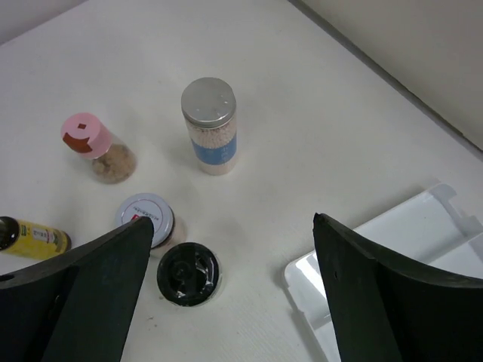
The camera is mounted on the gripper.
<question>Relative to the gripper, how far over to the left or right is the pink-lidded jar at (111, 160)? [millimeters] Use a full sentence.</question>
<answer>Taken left-right from the claw, the pink-lidded jar at (111, 160) is located 166 mm left.</answer>
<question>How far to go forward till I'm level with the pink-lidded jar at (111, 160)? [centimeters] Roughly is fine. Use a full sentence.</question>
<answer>Looking down the gripper's axis, the fingertips are behind the pink-lidded jar at (111, 160) by 19 cm.</answer>
